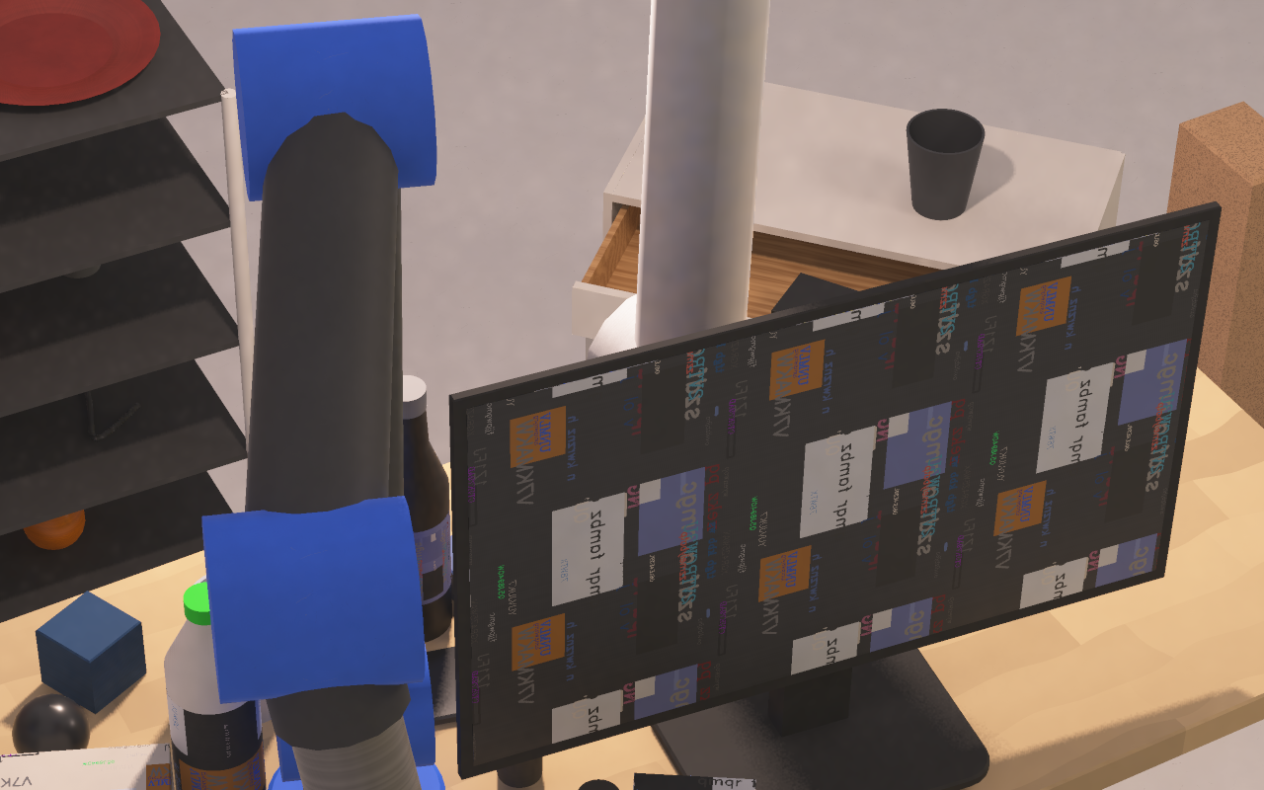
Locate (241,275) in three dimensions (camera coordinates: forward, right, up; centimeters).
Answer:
(361.2, -40.4, 12.4)

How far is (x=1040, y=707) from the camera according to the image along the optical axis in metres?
2.637

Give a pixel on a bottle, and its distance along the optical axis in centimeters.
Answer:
(198,717), 244.9 centimeters

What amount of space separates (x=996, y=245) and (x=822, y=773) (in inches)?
56.73

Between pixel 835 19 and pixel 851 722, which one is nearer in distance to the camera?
pixel 851 722

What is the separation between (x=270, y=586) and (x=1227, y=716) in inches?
42.43

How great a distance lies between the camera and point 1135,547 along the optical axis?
2.606 metres

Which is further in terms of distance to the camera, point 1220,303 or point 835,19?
point 835,19

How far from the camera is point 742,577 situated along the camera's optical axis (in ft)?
8.052

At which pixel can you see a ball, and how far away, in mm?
(50, 725), 2534 mm

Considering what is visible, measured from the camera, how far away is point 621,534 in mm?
2380

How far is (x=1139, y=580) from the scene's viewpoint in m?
2.632

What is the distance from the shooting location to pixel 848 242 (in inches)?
153.96

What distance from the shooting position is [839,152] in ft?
13.257

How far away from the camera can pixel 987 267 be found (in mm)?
2362

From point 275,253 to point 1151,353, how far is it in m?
0.798

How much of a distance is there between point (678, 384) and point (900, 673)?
43.5 cm

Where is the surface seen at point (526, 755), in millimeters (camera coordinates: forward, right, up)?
(2481, -75, -256)

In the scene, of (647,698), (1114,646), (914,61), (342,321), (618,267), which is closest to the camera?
(342,321)
